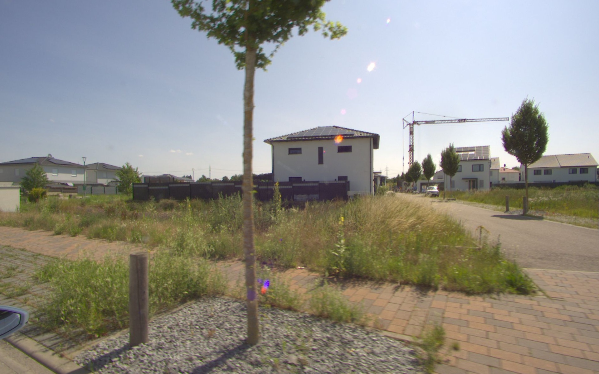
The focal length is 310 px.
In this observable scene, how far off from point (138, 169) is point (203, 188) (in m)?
16.3

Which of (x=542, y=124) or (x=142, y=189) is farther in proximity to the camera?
(x=142, y=189)

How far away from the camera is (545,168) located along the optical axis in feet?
259

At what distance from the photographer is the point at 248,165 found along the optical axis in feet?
8.92

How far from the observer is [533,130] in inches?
634

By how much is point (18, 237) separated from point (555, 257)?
1413 centimetres

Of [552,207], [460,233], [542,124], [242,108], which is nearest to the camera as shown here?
[242,108]

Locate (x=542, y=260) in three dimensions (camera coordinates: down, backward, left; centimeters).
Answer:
(121, -569, -449)

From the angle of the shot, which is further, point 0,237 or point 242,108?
point 0,237

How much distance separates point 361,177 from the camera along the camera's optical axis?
31.0 m

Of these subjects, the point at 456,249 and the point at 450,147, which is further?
the point at 450,147

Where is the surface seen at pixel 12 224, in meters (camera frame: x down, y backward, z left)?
(1.23, -12.45, 11.67)

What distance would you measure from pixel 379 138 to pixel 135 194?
2667 cm

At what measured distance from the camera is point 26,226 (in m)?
11.5

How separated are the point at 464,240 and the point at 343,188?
2159cm

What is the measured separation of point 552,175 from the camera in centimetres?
7861

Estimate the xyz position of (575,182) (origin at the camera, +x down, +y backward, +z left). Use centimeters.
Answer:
(-215, -6822, -6130)

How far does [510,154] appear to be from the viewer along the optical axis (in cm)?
1709

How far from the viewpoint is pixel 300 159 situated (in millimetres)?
32470

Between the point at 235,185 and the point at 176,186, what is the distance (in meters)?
6.78

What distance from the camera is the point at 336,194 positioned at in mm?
28057

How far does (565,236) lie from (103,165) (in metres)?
85.4

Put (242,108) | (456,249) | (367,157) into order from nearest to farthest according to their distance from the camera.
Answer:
(242,108)
(456,249)
(367,157)
